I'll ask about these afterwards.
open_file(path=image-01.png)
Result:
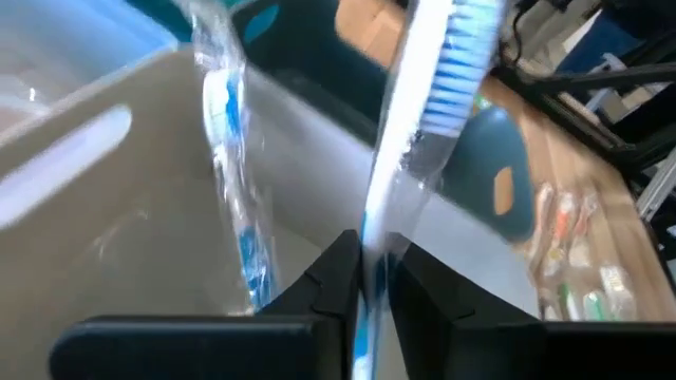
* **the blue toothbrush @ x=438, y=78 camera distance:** 7.2 centimeters
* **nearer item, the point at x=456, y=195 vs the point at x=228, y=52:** The point at x=228, y=52
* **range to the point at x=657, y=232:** 62.3 centimeters
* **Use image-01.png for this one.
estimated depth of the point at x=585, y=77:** 51.9 centimeters
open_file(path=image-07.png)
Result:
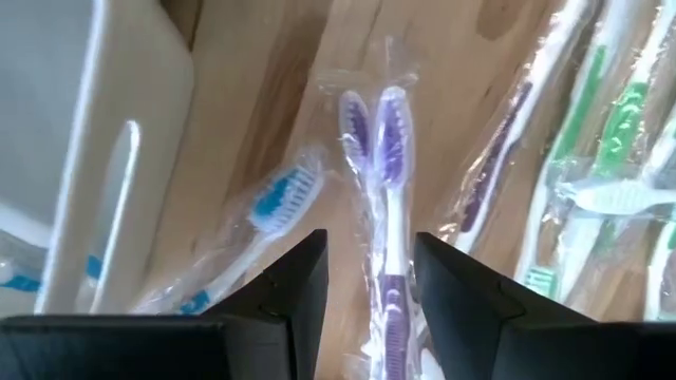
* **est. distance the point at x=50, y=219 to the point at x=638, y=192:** 22.8 centimeters
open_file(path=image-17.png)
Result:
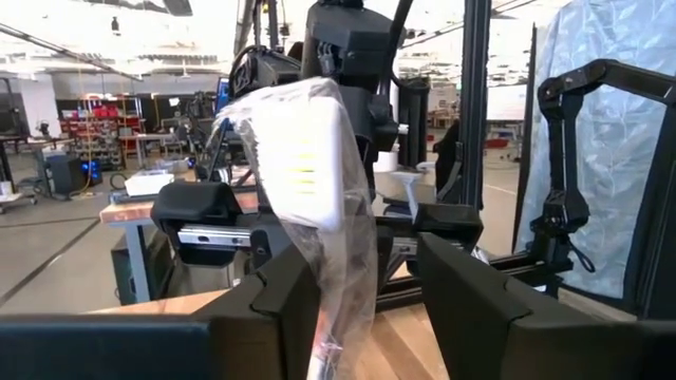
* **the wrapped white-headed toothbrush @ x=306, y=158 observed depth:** 7.1 centimeters
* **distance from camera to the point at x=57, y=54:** 472.5 centimeters
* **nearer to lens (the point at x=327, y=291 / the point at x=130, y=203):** The point at x=327, y=291
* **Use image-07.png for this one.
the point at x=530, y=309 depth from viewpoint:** 6.0 centimeters
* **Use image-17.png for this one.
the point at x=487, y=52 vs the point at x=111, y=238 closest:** The point at x=487, y=52
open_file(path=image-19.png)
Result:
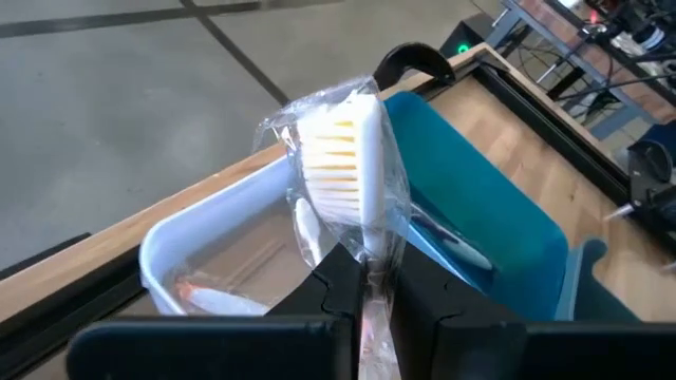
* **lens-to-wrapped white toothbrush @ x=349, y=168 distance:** 7.9 centimeters
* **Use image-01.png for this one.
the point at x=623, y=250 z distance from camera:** 42.3 centimeters
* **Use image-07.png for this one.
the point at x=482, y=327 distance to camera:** 6.5 centimeters
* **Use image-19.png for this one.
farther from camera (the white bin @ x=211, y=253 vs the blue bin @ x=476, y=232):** The blue bin
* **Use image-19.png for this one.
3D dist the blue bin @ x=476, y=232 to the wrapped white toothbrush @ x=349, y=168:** 27.6 centimeters
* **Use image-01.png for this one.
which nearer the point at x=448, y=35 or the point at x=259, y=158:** The point at x=448, y=35
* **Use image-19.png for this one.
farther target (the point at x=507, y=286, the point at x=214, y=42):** The point at x=214, y=42
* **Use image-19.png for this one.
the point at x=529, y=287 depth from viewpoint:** 26.4 centimeters
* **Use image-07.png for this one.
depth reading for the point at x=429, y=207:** 14.7 centimeters
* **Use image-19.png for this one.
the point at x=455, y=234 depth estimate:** 28.8 centimeters
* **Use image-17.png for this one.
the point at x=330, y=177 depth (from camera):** 7.3 centimeters
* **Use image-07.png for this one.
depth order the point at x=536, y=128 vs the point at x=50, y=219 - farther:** The point at x=536, y=128
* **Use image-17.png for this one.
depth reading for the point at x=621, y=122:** 176.2 centimeters
